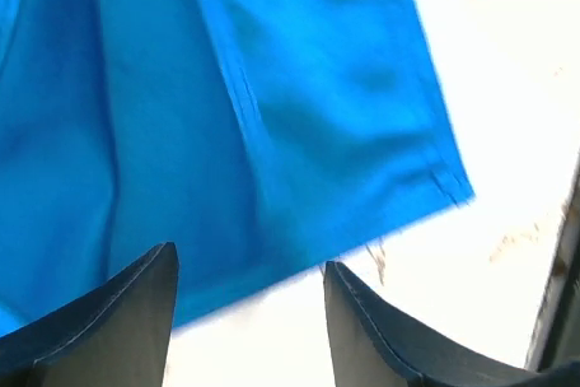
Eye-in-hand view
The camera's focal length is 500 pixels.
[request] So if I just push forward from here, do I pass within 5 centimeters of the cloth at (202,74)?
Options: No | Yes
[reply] Yes
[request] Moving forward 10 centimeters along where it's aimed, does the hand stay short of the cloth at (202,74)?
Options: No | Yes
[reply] No
